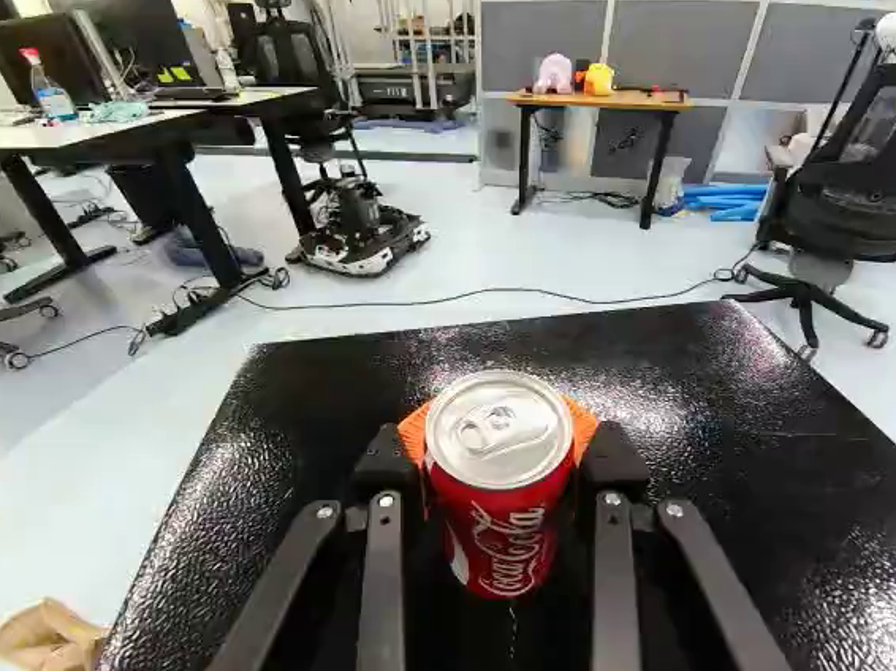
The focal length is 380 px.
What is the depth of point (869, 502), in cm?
21.9
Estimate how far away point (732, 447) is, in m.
0.251
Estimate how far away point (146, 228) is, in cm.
249.1
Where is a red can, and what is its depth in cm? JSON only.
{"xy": [497, 424], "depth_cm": 14.9}
